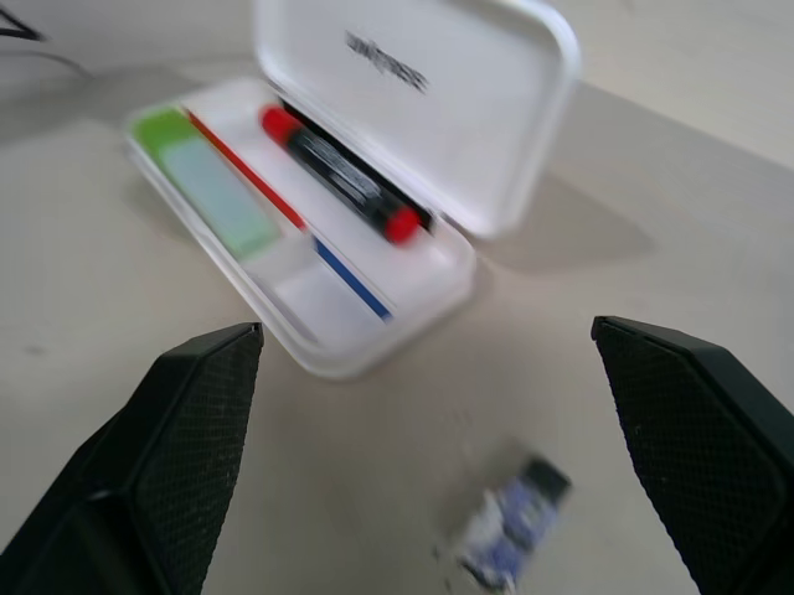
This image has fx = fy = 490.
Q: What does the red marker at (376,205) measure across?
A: approximately 1.7 cm
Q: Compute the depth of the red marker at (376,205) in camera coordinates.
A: approximately 23.4 cm
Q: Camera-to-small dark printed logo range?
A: approximately 23.8 cm
